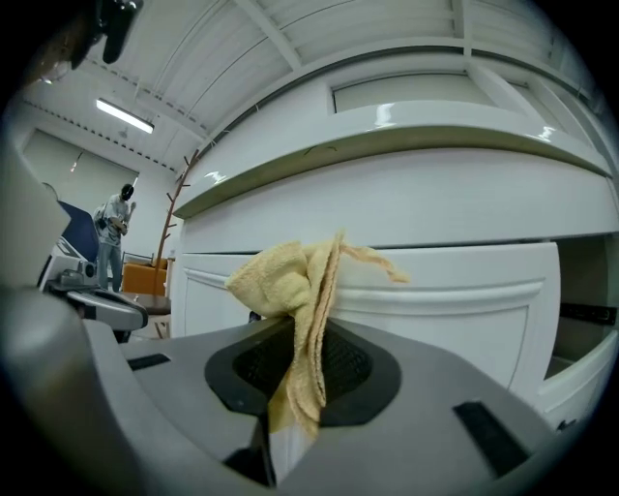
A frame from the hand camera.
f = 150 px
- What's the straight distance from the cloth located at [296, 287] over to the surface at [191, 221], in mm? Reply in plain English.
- Somewhere around 344 millimeters.
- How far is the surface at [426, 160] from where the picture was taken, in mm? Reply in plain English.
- The surface at [426, 160] sits about 102 millimeters away.
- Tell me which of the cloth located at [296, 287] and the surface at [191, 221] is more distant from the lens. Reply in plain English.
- the surface at [191, 221]
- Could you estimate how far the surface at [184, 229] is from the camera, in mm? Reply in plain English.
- It's about 308 millimeters away.
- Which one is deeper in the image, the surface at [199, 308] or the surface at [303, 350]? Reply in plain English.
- The farther one is the surface at [199, 308].
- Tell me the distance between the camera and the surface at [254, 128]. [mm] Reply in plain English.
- Close to 1392 millimeters.
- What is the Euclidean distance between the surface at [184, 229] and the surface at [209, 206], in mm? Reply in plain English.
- 141 millimeters or so.
